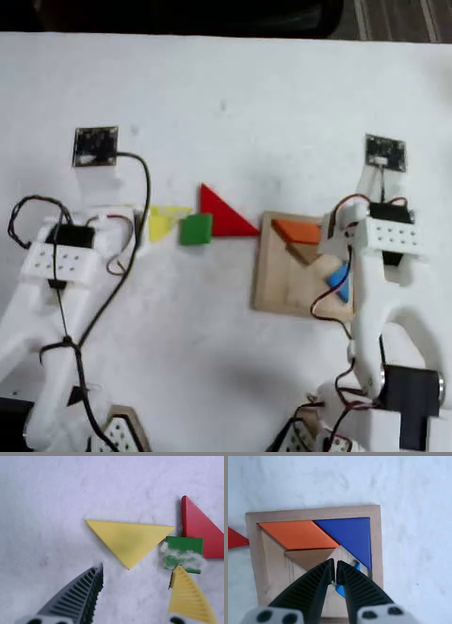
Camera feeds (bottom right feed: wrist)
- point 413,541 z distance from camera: 0.153 meters
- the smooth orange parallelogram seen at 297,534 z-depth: 0.152 meters
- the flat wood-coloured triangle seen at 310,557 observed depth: 0.158 meters
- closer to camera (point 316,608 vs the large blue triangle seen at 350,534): Point 316,608
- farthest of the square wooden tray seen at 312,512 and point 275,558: Point 275,558
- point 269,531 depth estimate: 0.153 meters
